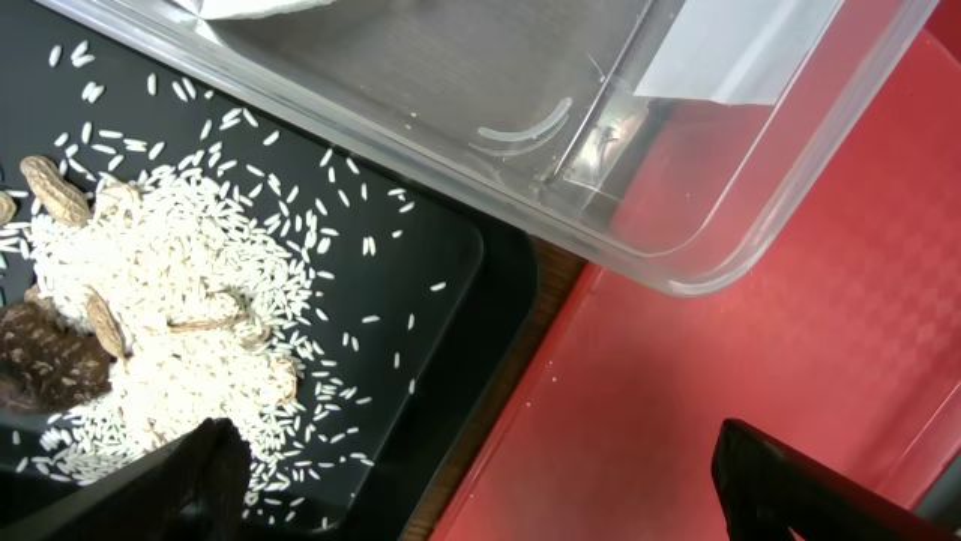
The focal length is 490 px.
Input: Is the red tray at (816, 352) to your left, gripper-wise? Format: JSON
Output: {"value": false}
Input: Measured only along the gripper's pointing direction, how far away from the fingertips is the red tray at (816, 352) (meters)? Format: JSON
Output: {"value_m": 0.151}
